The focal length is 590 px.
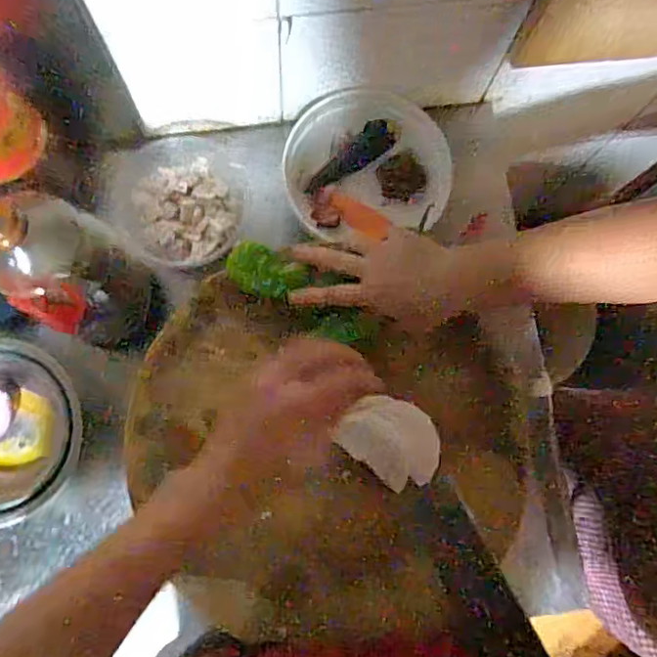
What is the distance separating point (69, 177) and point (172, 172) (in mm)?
118

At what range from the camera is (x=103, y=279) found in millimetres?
514

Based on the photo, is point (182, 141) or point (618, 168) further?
point (618, 168)

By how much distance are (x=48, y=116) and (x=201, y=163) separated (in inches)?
6.77

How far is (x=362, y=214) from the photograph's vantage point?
0.70 metres

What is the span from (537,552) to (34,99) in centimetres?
68.2

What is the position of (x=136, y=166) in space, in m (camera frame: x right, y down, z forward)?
(-0.213, -0.179, 0.642)

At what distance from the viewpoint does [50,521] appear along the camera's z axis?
2.100 feet

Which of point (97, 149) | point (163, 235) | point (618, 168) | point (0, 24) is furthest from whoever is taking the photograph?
point (618, 168)

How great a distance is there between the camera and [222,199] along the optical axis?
25.90 inches

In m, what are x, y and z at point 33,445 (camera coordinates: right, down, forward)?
(-0.335, 0.133, 0.654)

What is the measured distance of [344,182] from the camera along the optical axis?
0.70 m

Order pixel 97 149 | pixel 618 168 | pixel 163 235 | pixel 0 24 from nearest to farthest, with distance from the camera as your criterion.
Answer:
pixel 0 24 → pixel 97 149 → pixel 163 235 → pixel 618 168

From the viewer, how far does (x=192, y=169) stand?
2.154ft

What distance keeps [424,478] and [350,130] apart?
0.41 m

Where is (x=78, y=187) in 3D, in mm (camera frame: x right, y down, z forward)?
(-251, -142, 580)

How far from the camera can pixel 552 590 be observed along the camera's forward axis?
2.128ft

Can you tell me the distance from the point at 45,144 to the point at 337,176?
318 mm

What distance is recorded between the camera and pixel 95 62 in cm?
54.0

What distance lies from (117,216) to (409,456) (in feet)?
1.29

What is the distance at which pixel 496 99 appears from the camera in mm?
759

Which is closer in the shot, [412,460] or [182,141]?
[412,460]
